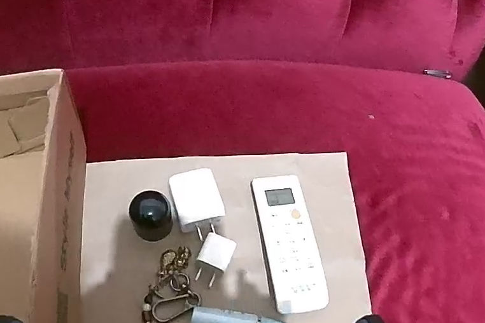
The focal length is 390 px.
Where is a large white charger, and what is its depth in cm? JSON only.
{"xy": [196, 199], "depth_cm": 35.6}
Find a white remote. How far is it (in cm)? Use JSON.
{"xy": [289, 243], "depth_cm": 34.9}
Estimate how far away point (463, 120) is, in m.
0.45
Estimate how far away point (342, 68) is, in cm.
48.6
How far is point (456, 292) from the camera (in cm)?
34.7
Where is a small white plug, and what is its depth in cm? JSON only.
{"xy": [215, 256], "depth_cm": 33.4}
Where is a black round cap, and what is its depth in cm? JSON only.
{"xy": [149, 213], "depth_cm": 33.8}
